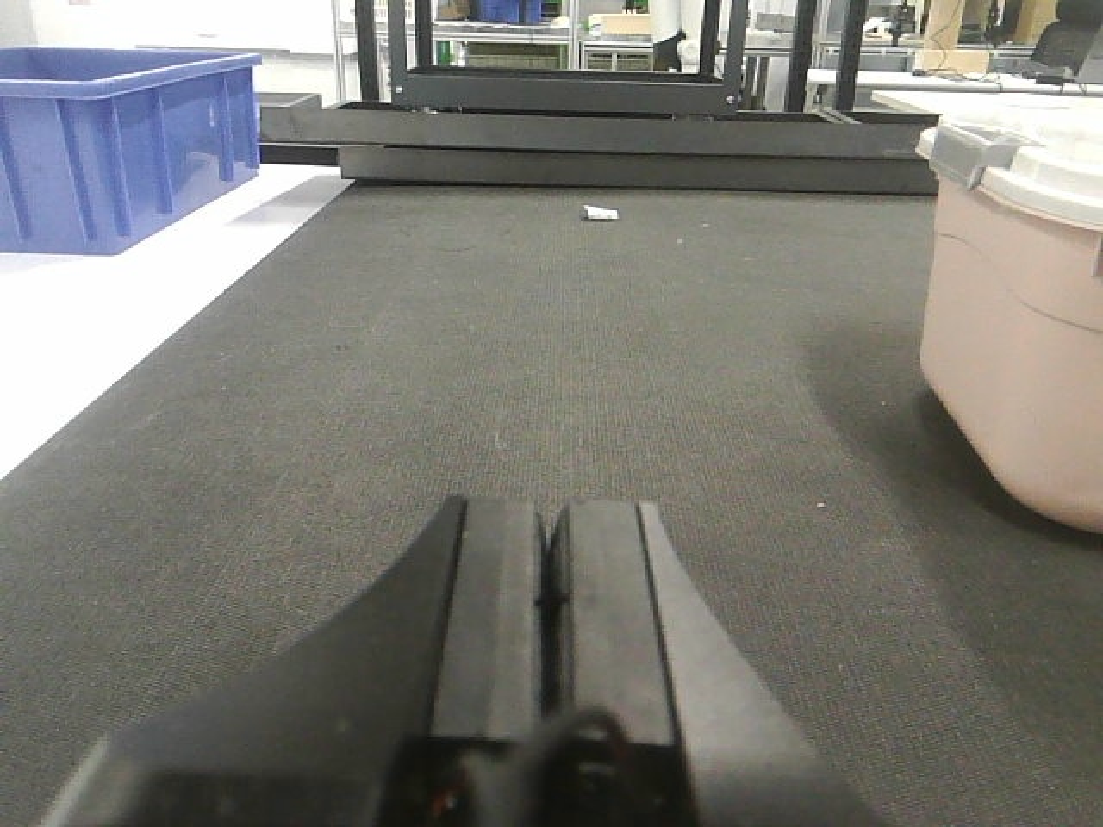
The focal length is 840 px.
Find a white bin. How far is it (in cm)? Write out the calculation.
Location: (1012, 326)
Edges: (1011, 157), (1011, 491)
Span in pixels = 491 − 157 = 334 px
True span ≈ 14.7 cm
Depth = focal length × true span / span in pixels = 840 × 14.7 / 334 = 37.0 cm
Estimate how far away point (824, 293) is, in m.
0.677
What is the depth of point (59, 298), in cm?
68.0
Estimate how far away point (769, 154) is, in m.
1.003
